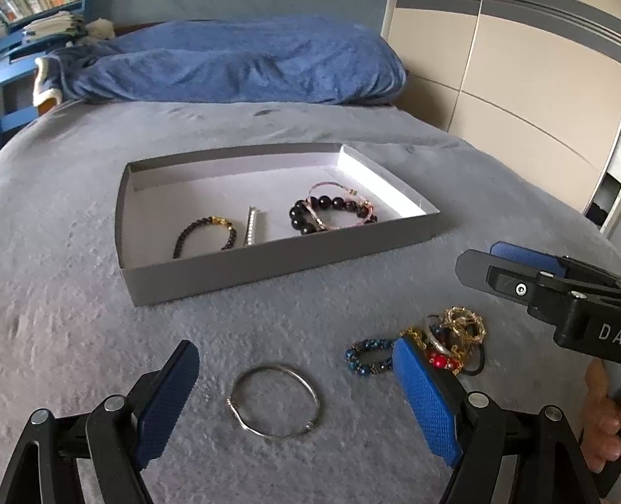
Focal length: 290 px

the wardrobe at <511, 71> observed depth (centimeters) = 96.5
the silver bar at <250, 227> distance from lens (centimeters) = 26.0
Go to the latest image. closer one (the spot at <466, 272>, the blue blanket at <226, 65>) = spot at <466, 272>
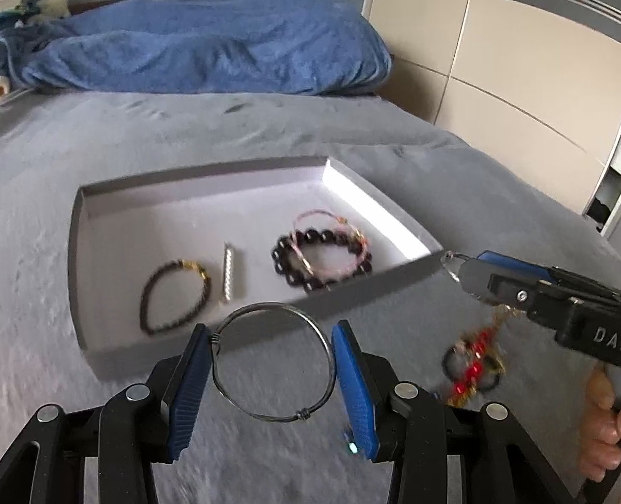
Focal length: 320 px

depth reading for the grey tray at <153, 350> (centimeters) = 14.9
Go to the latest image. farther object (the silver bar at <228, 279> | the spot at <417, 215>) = spot at <417, 215>
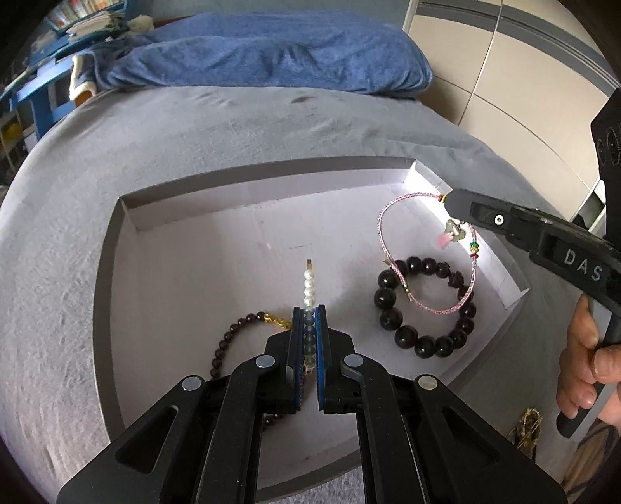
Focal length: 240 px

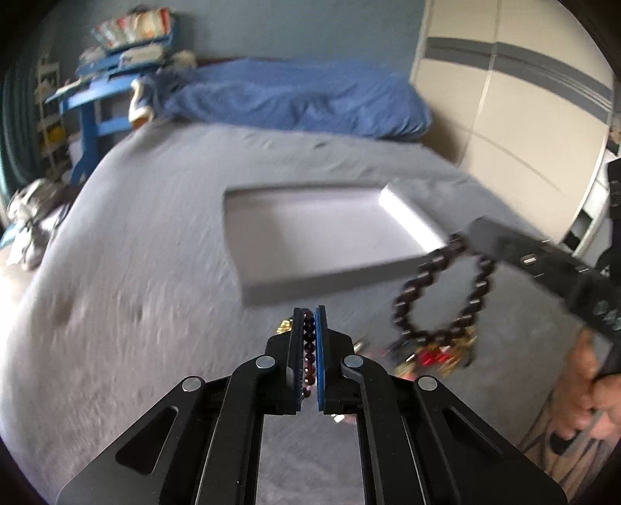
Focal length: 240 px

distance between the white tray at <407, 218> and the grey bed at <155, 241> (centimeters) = 39.3
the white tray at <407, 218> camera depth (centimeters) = 38.4
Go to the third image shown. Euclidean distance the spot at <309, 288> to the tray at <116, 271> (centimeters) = 11.8
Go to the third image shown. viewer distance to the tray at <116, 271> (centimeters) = 10.9
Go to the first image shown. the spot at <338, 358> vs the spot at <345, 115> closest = spot at <338, 358>
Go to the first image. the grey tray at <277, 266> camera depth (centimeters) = 21.1
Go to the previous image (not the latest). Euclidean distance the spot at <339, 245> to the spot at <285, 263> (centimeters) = 4.6
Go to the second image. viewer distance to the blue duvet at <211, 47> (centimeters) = 79.2
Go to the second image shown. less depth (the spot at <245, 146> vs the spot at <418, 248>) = spot at <418, 248>
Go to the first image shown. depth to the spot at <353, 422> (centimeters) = 13.9
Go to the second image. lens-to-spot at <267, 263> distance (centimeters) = 26.3
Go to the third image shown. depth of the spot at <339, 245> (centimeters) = 18.1
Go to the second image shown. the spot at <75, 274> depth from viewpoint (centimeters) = 16.7
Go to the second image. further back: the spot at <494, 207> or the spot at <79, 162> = spot at <494, 207>
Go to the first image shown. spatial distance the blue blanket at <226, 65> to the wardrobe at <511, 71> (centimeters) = 129.0
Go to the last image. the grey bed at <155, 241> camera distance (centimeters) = 27.0
